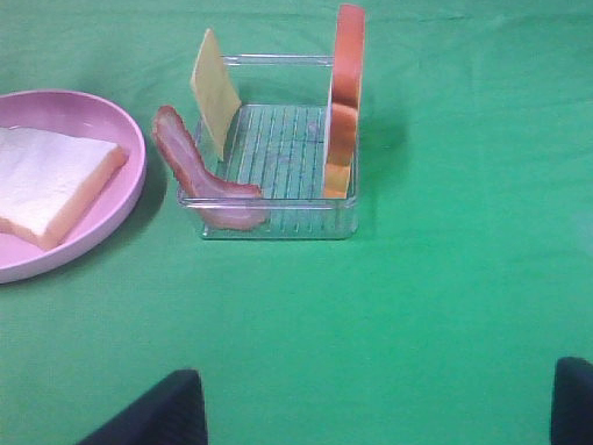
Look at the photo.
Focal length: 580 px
### Measure how far the bacon strip near column 174, row 141 is from the gripper's fingertips.
Right now, the bacon strip near column 174, row 141 is 35.2 centimetres from the gripper tips.

### How far to the side of the end effector does the bread slice near column 55, row 174 lie?
The lateral move that lines the hand up with the bread slice near column 55, row 174 is 24.3 centimetres left.

### Forward distance along the gripper's axis, fingertips to the bread slice near column 55, row 174?
Ignoring sideways offset, the bread slice near column 55, row 174 is ahead of the fingertips along the gripper's pointing direction by 35.9 centimetres.

